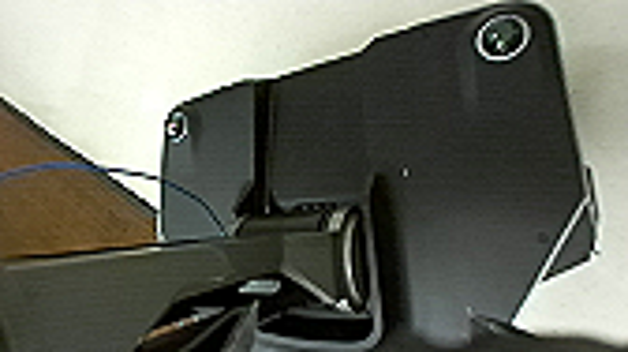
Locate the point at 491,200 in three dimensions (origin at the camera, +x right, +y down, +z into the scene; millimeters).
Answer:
(204, 28, 385)

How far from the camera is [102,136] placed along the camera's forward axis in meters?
1.165

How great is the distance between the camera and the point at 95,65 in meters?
1.197

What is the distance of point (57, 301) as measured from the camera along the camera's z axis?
0.160 m

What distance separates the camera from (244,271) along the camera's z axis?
10.42 inches

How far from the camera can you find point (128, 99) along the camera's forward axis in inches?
43.64

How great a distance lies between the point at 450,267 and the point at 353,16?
24.23 inches

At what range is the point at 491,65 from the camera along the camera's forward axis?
1.299 feet

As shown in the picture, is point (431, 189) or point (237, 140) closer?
point (431, 189)

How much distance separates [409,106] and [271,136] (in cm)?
24.3

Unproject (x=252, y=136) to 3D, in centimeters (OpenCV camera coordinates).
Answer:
(-10.0, -6.4, 55.5)

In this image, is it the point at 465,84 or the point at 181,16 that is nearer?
the point at 465,84

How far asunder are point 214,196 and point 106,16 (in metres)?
1.012

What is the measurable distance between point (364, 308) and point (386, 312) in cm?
3.8

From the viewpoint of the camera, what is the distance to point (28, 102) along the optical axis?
1.312 meters

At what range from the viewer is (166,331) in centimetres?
17.4

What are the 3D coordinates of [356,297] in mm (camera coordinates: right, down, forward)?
(49, 135, 374)

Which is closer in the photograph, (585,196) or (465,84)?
(585,196)

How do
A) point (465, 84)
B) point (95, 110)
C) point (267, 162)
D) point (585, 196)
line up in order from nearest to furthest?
1. point (585, 196)
2. point (465, 84)
3. point (267, 162)
4. point (95, 110)

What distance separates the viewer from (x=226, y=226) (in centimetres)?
55.2

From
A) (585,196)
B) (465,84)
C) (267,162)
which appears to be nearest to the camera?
(585,196)

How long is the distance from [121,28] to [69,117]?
16.06 inches

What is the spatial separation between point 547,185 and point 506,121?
8.2 cm
